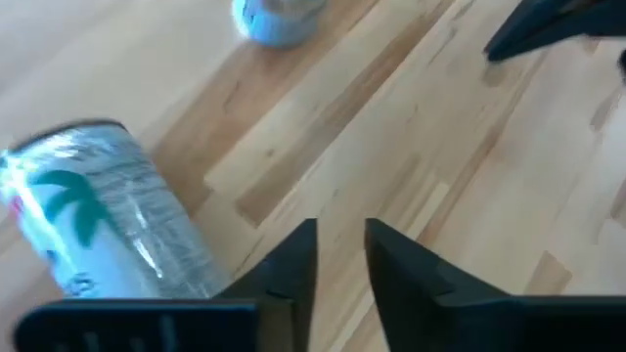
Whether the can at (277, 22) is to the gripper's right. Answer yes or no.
no
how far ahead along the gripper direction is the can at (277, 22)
4.2 in
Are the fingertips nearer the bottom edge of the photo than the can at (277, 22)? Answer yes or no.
yes
